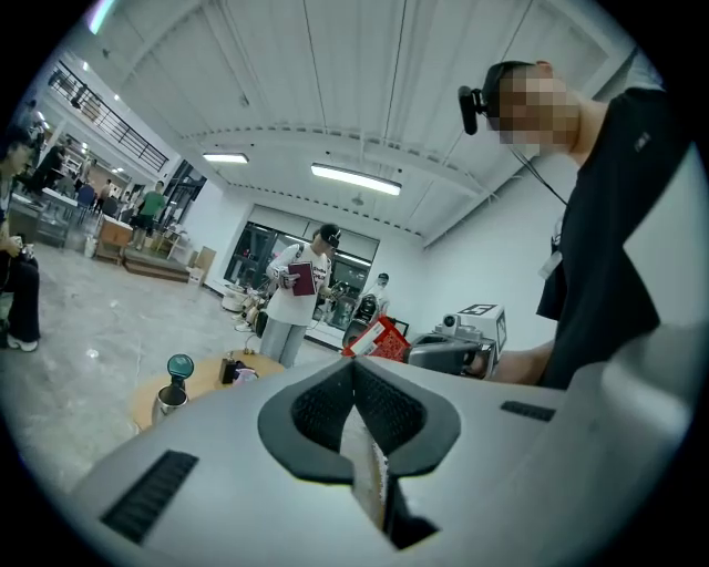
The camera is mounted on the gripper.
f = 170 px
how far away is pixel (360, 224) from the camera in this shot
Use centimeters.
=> 361.9
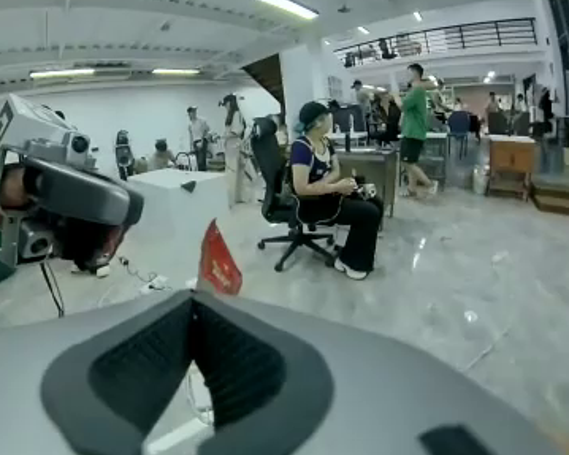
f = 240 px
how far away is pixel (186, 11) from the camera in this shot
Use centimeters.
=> 207.8
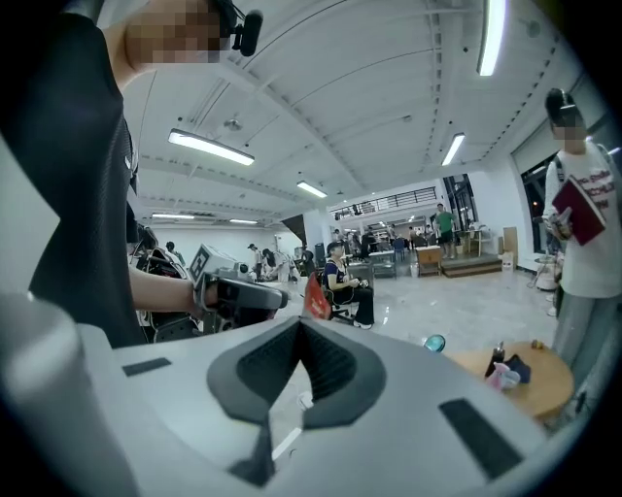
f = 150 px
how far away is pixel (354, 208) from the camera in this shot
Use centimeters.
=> 543.0
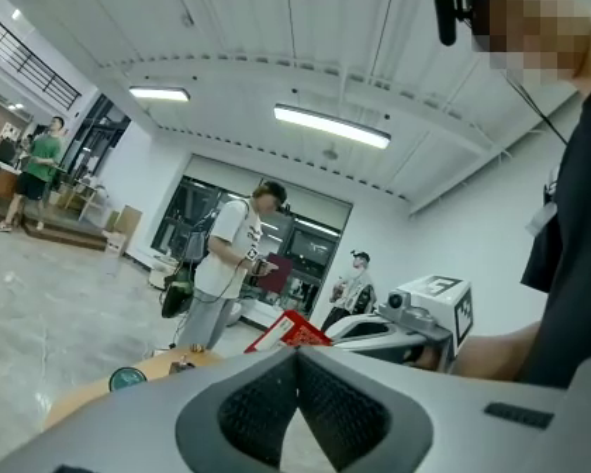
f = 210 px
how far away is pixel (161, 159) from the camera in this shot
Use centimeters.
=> 386.7
